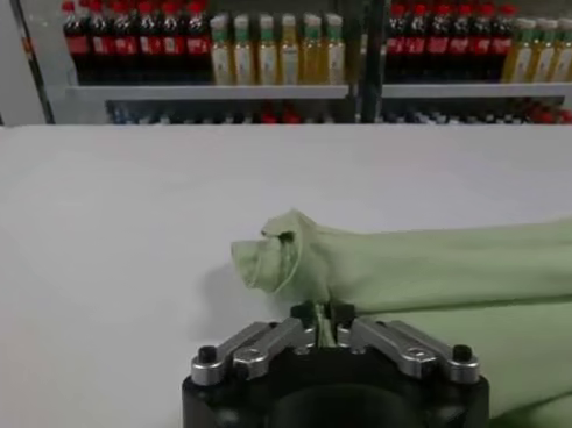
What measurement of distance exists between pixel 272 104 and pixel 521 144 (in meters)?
1.046

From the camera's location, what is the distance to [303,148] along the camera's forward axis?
0.505 m

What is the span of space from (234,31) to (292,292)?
3.694 feet

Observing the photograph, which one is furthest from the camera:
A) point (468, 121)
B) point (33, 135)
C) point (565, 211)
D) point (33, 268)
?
point (468, 121)

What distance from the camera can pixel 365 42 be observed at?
3.624ft

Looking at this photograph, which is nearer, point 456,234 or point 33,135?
point 456,234

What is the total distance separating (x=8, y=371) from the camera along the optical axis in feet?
0.684

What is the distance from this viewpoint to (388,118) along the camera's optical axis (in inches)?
59.23

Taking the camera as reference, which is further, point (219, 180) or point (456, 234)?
point (219, 180)

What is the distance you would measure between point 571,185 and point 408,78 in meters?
0.953

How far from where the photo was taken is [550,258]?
10.87 inches

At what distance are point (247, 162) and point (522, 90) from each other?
4.003 ft

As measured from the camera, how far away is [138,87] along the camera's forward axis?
1205 millimetres

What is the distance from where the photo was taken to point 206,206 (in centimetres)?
36.9

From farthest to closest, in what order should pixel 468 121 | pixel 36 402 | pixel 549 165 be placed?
1. pixel 468 121
2. pixel 549 165
3. pixel 36 402

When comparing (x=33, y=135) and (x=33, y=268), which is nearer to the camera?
(x=33, y=268)

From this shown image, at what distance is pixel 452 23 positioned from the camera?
3.940 feet

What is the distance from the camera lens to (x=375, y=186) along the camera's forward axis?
1.338ft

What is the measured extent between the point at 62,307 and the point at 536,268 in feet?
1.070

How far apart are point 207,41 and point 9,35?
3.579ft

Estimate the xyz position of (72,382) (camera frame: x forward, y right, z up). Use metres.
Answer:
(0.203, -0.112, -0.088)

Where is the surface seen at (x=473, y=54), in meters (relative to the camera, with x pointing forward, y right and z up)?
(1.233, 0.612, 0.521)

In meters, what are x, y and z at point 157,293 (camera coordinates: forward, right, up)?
(0.262, -0.087, -0.054)
